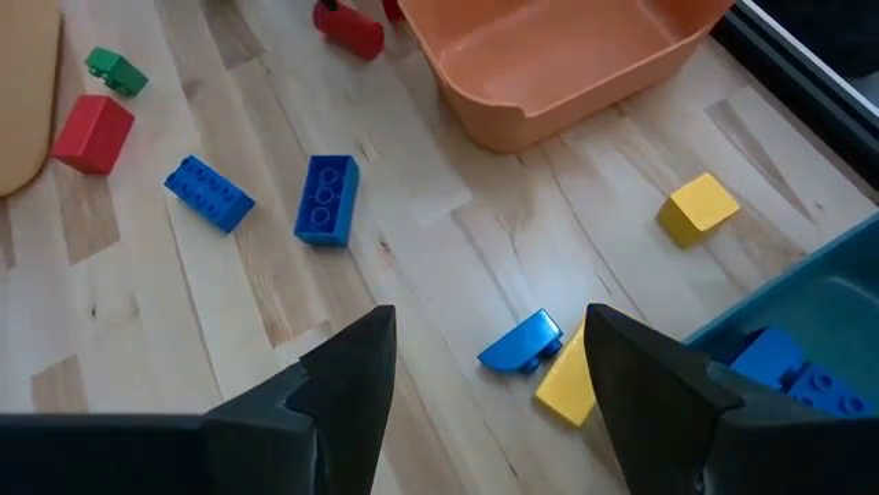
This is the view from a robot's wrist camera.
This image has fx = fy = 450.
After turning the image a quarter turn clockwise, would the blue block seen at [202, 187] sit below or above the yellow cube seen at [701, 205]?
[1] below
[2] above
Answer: 2
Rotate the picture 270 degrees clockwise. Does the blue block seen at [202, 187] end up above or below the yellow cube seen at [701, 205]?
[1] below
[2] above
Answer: 1
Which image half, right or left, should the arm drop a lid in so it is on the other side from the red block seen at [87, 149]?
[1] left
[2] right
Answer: 2
